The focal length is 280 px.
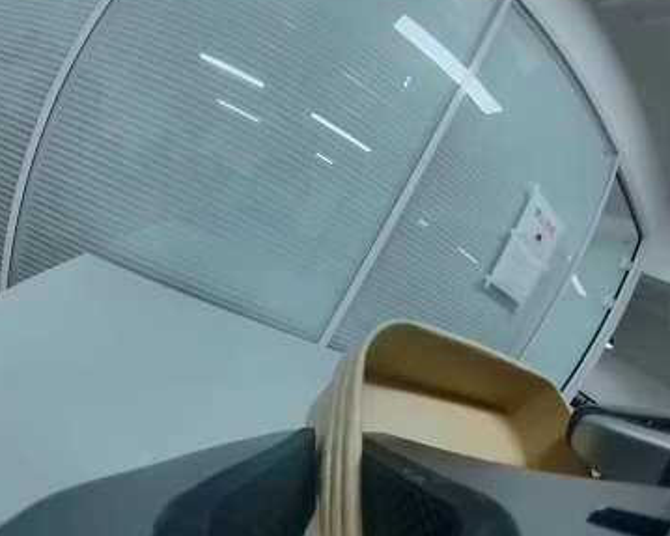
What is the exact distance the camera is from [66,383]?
29.0cm

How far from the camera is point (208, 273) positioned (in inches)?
31.24

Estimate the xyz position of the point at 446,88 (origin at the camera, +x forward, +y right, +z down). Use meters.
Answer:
(0.867, 0.384, -0.619)

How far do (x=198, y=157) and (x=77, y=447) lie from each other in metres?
0.717

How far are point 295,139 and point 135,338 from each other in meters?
0.657

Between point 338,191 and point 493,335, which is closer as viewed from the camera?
point 338,191

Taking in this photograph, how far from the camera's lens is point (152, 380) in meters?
0.406

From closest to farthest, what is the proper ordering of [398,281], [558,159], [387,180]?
1. [387,180]
2. [398,281]
3. [558,159]

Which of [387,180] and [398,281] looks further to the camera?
[398,281]

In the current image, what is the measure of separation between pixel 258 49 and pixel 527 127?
3.426ft

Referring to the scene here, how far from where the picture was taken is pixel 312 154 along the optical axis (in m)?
0.803

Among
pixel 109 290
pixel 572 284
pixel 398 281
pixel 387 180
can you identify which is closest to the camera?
pixel 109 290

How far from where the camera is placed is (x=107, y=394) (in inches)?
12.67

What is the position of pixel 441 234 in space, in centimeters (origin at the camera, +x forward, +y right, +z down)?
(99.7, 38.5, -12.6)

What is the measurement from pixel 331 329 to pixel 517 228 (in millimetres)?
895

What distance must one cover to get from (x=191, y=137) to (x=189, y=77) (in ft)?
0.558

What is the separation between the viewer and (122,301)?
55.7 centimetres

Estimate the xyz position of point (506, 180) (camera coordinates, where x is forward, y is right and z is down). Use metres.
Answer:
(1.026, 0.682, -0.360)

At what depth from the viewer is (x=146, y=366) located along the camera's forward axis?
424 mm

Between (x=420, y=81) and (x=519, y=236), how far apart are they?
0.748m

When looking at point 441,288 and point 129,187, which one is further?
point 441,288

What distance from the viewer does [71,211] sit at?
627 mm

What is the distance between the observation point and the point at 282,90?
73.2cm
